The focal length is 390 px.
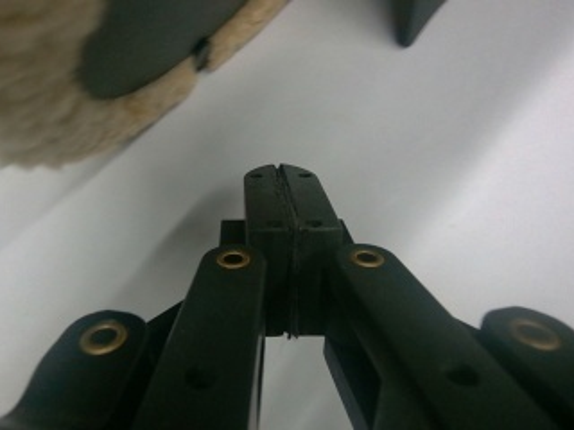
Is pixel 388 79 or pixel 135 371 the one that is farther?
pixel 388 79

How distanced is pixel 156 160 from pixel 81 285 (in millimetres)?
47

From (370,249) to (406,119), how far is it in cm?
8.1

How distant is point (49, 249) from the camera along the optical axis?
4.54 inches

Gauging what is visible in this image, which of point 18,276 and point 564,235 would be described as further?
point 564,235

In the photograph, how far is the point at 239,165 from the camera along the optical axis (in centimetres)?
13.2

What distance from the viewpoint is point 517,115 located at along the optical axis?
154 mm

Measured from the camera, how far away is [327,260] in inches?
3.40

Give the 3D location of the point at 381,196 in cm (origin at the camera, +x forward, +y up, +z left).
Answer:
(13.6, 0.6, -3.2)

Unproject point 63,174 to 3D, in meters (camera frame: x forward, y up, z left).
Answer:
(0.121, 0.013, 0.074)

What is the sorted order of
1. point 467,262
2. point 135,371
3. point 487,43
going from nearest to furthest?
1. point 135,371
2. point 467,262
3. point 487,43

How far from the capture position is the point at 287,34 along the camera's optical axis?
14.7 cm

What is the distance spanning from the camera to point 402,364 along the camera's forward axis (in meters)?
0.054

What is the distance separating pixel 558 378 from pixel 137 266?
10.5cm

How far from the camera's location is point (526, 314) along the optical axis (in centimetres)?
6.7

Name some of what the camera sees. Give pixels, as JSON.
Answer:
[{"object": "dark grey plate", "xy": [147, 42]}]

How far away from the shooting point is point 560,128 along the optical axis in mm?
155

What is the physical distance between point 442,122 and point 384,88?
0.080 ft
